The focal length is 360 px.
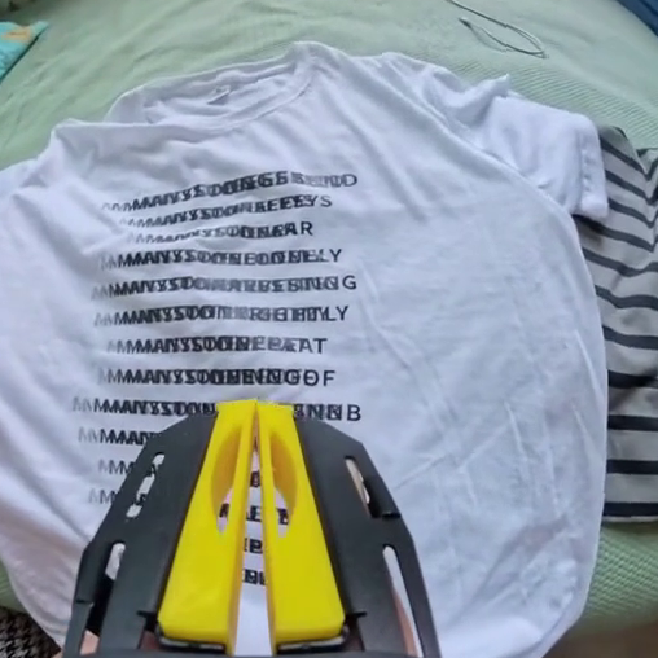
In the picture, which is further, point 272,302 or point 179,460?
point 272,302

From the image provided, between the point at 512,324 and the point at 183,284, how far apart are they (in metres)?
0.240

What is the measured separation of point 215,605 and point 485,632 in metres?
0.255

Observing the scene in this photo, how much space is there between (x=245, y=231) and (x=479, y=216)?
0.183m

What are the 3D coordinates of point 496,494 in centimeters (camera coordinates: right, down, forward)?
(11.6, 10.2, 21.3)

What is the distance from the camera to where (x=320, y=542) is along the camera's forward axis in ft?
0.218

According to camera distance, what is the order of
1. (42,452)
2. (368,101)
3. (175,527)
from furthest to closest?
(368,101) > (42,452) > (175,527)

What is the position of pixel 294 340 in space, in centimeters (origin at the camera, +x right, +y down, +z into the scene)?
(-2.4, 0.7, 26.1)

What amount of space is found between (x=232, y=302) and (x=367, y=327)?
0.100 metres

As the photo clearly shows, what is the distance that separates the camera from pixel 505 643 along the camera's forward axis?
0.186 metres

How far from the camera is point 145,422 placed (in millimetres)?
243

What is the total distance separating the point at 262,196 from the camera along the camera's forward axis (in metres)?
0.298

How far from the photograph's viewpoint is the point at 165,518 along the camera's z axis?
0.212 ft

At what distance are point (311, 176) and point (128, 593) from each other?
1.027 feet

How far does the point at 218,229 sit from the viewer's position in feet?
0.942

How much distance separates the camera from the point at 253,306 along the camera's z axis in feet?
0.879

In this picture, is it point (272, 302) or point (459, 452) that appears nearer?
point (459, 452)

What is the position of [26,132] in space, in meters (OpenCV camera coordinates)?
(-0.421, -0.330, 0.390)

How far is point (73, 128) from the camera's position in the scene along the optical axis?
32.4cm

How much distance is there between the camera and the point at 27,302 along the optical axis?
240 mm

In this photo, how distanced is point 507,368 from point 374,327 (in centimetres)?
9.6

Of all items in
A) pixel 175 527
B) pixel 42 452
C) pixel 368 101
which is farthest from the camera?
pixel 368 101
